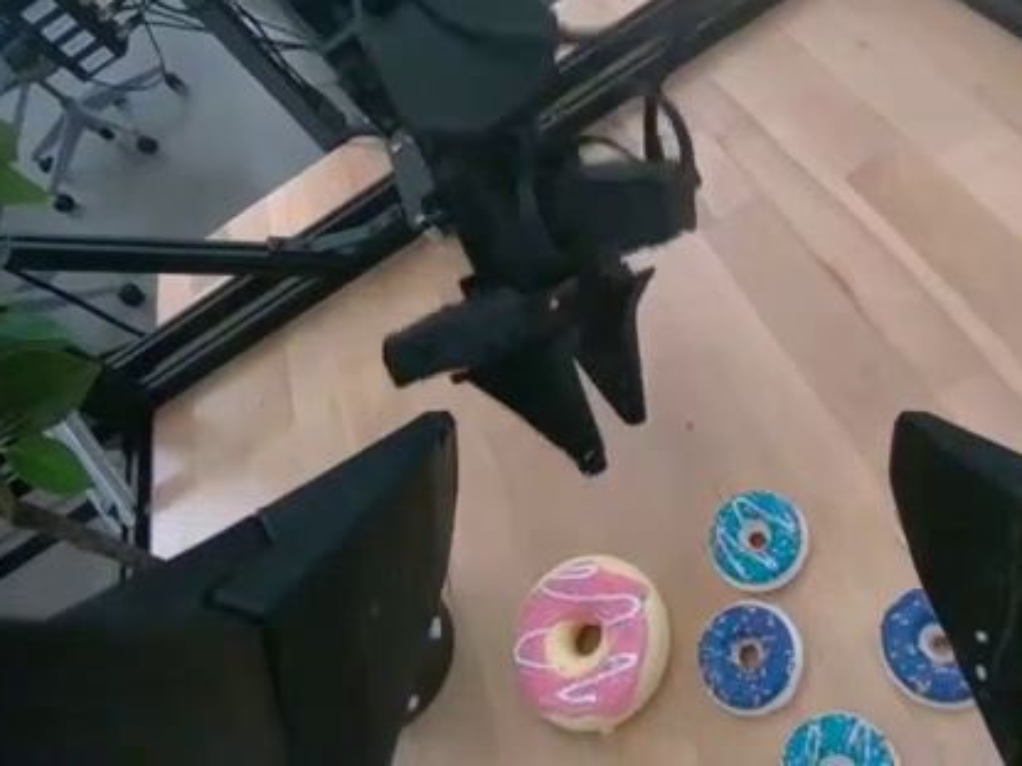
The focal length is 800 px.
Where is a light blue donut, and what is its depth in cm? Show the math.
Position in the image: (757, 516)
Edge pixels: (724, 576), (795, 504)
Span in pixels = sqrt((795 - 724)^2 + (576 - 504)^2) = 101 px
Physical span ≈ 5.0 cm
Depth = focal length * physical span / span in pixels = 800 * 5.0 / 101 = 39.6 cm
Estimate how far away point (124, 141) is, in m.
3.381
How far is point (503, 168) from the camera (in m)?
0.339
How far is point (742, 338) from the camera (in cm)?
48.0
